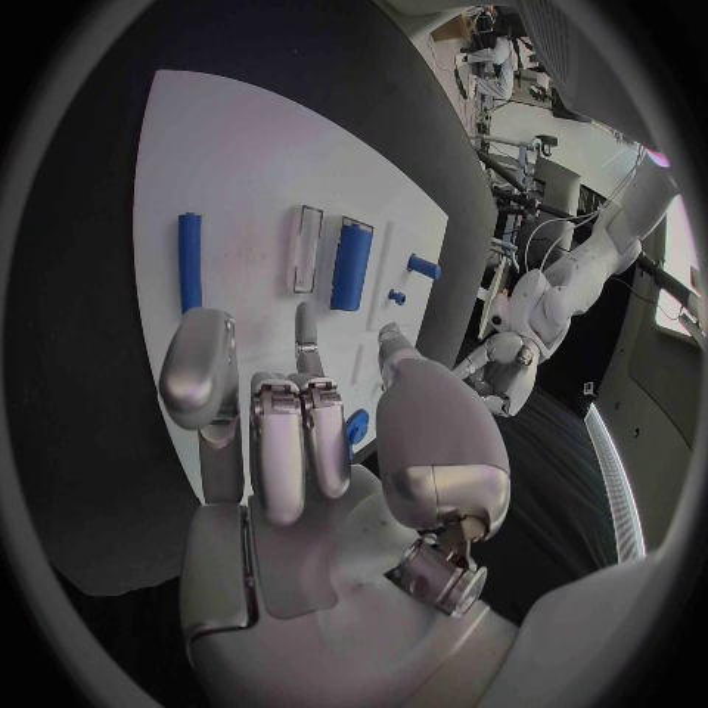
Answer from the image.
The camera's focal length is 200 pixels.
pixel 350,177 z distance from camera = 152 millimetres
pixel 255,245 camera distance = 128 millimetres
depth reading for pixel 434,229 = 268 millimetres
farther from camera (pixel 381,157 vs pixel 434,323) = pixel 434,323
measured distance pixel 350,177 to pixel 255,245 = 97 millimetres
